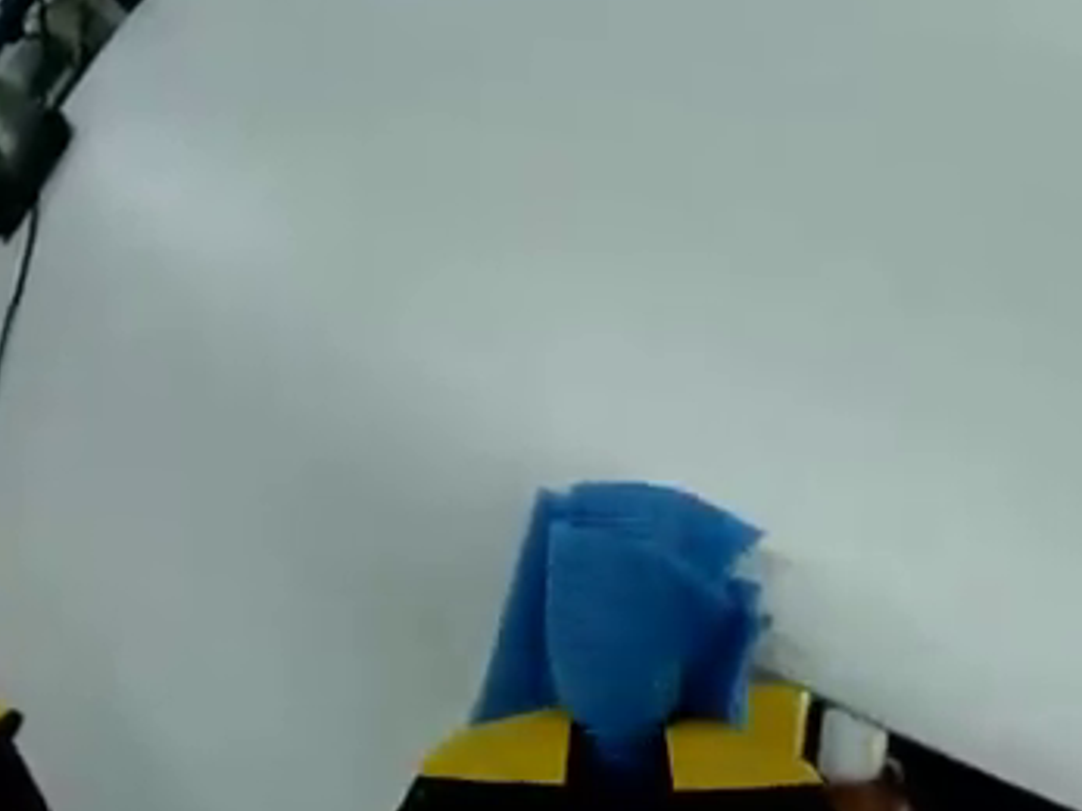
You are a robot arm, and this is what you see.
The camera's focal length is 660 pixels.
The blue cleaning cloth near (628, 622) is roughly four centimetres across.
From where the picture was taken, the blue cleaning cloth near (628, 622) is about ten centimetres away.
